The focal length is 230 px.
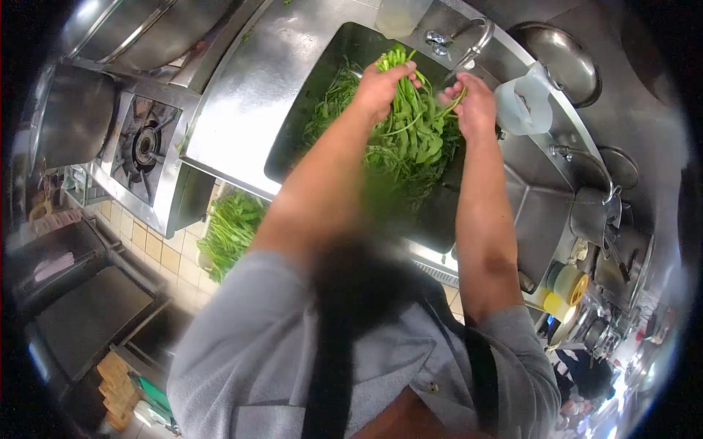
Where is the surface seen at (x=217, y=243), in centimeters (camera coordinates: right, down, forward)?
(-42.8, 7.4, 62.7)

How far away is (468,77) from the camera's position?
0.305 m

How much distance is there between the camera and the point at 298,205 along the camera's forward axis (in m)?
0.297

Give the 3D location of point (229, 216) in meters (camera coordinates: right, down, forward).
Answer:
(-0.380, -0.010, 0.627)

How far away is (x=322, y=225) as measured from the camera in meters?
0.285

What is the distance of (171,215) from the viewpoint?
503 millimetres

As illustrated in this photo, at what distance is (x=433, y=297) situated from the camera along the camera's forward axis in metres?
0.295

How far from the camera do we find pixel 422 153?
46.5 cm

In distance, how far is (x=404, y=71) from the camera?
0.979 ft

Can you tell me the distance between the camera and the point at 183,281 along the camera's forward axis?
1275 millimetres

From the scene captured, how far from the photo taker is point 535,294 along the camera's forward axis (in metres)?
0.619

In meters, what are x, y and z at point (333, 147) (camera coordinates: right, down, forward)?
(-0.026, -0.106, 0.315)
